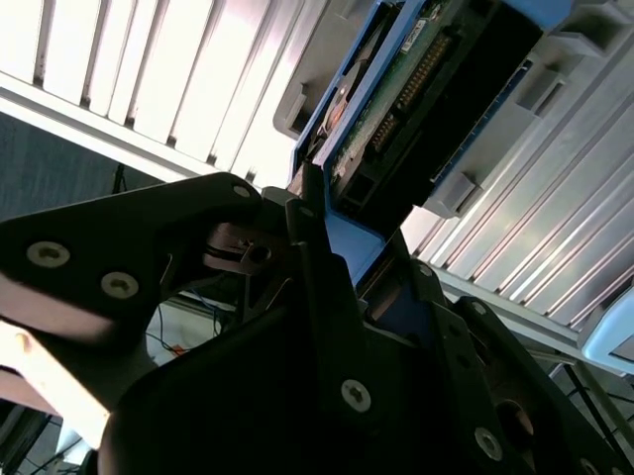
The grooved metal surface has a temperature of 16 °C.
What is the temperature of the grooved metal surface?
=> The grooved metal surface is at 16 °C.
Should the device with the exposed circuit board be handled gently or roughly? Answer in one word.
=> Gently
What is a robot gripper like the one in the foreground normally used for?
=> It is normally used for grasping and moving objects.
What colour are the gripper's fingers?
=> The gripper's fingers are black.
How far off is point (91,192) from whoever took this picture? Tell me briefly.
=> Looks like 1289mm.
